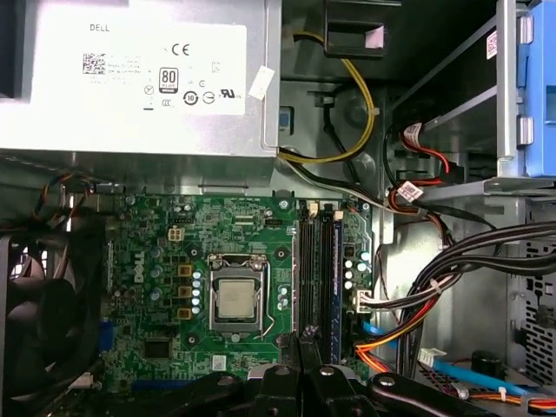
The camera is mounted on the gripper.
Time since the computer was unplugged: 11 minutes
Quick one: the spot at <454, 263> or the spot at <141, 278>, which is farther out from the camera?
spot at <141, 278>

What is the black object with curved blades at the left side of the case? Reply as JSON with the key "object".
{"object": "cooling fan"}

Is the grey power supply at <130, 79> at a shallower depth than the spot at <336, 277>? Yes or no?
yes

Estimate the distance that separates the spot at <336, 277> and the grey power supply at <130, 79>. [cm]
21.1

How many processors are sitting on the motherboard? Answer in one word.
One

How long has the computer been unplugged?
The computer has been unplugged for 11 minutes.

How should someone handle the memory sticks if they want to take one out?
Cut the power, ground yourself, release the clip and lift the stick straight out by its edges.

